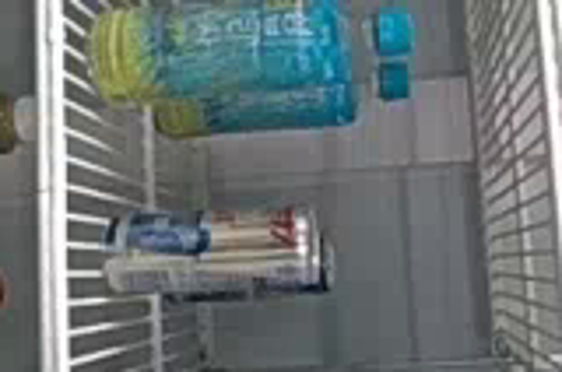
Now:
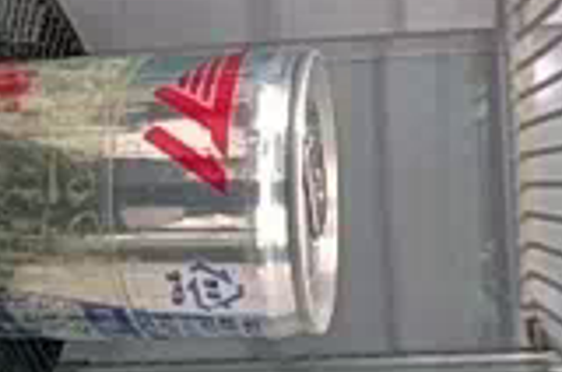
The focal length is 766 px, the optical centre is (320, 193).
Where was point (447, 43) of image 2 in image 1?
[444, 170]
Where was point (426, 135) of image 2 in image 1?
[433, 226]
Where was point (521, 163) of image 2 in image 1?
[491, 243]
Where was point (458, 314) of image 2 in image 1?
[459, 338]
